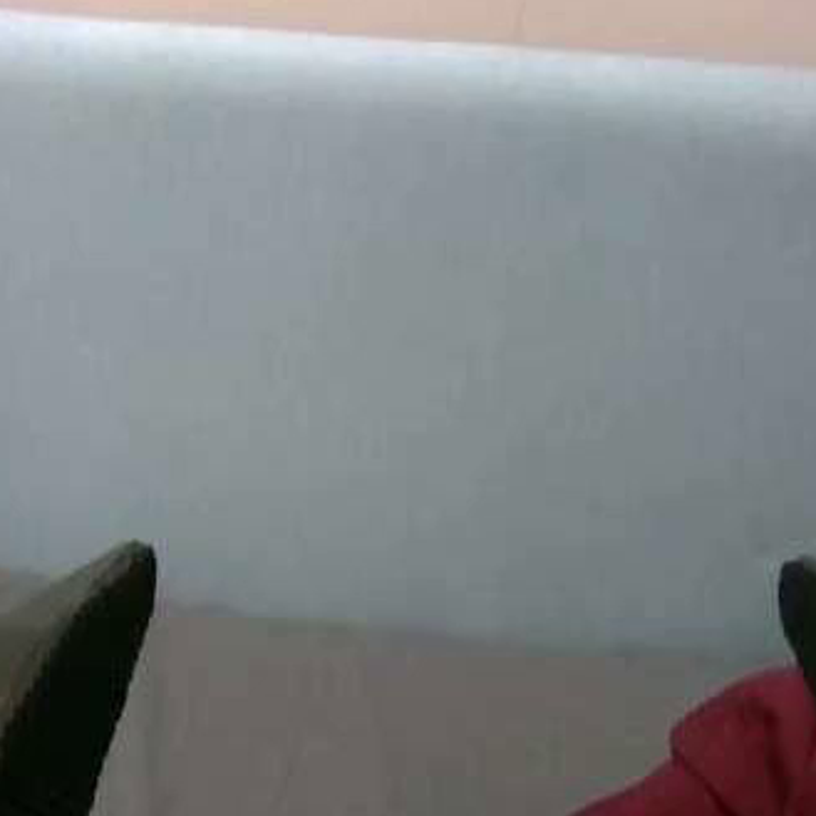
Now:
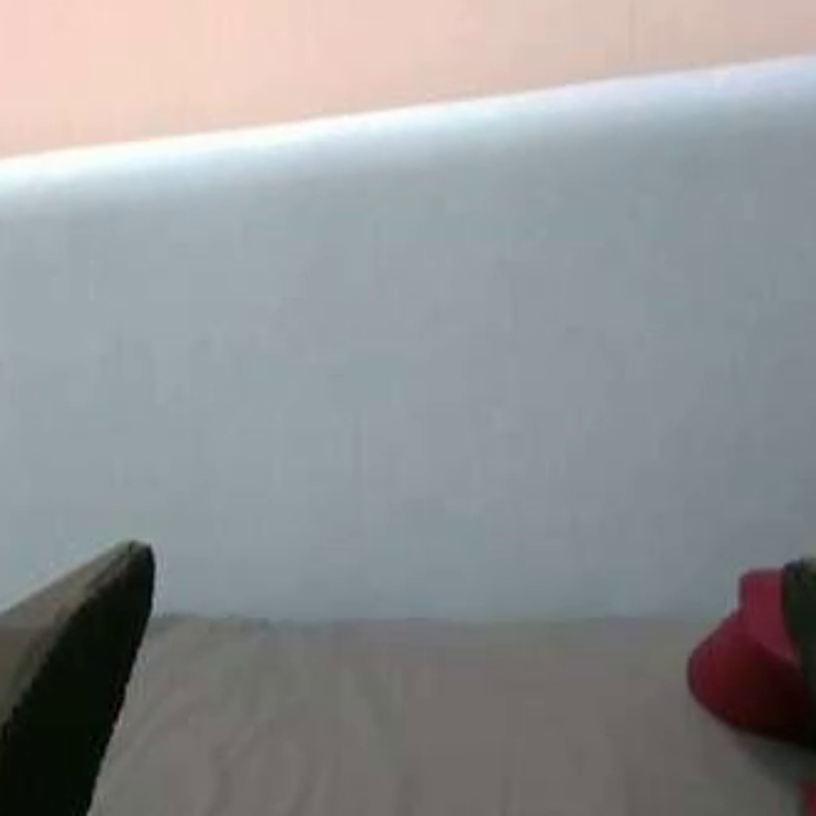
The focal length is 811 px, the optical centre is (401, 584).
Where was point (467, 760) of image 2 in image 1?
[236, 803]
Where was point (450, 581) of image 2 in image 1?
[277, 566]
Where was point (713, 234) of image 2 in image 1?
[578, 239]
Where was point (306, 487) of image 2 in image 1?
[123, 442]
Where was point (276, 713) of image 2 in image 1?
hidden
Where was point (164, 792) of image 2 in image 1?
out of view
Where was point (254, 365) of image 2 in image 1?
[68, 296]
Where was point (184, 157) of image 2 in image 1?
out of view
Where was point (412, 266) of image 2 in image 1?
[253, 215]
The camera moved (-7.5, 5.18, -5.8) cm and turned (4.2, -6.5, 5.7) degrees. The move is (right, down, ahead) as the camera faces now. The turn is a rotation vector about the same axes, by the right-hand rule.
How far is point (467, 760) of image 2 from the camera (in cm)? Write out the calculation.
Same point in image 1: (236, 803)
Lens distortion: small, but non-square pixels can throw off triangulation
Depth ~ 53.4 cm
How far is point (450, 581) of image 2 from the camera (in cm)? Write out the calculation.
Same point in image 1: (277, 566)
Lens distortion: small
With the camera's turn undone = (277, 566) rotated by (-4.2, 6.5, -5.7) degrees = (372, 633)
Shift in x = 372 - 450 = -78 px
Pixels from centre = 372 - 401 = -29 px
Depth = (focal length * move right - pixels from centre * move ahead) / shift = (811 * (-7.5) - (-29) * (-5.8)) / (-78) = (-6082.5 - 168.2) / (-78) = -6250.7 / (-78) = 80.1 cm
